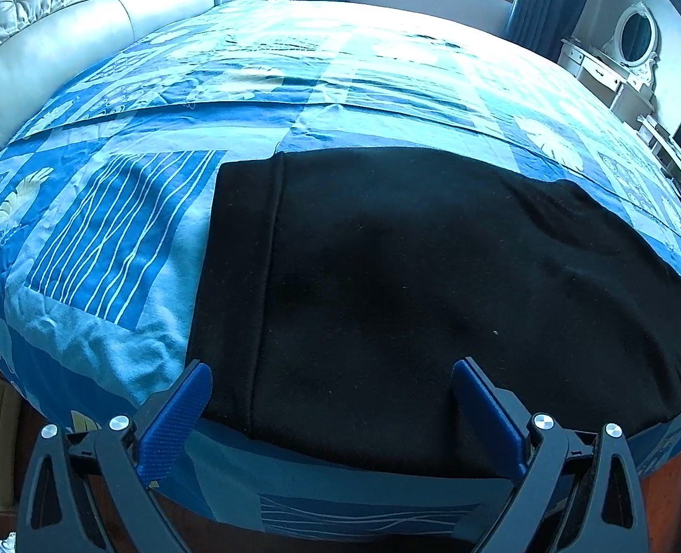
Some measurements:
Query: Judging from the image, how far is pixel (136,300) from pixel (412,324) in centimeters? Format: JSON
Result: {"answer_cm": 15.1}
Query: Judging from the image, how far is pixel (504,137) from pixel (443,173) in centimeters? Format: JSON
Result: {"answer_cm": 18.0}
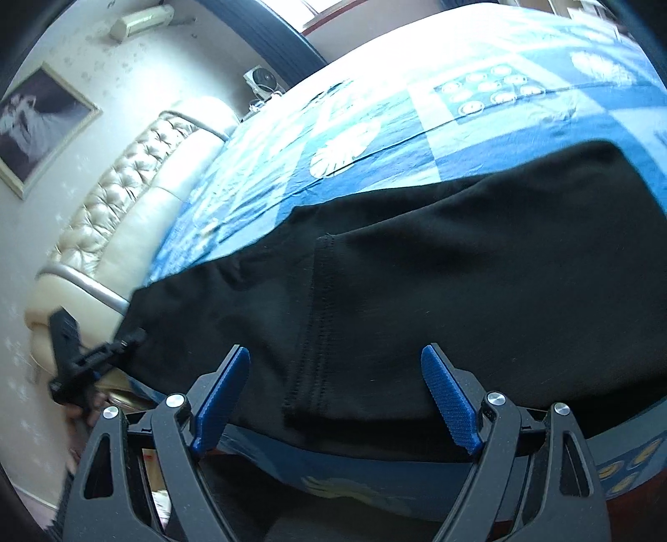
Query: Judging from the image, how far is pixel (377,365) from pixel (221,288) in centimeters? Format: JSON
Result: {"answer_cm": 22.8}
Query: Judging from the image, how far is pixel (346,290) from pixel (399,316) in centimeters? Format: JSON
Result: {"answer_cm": 4.3}
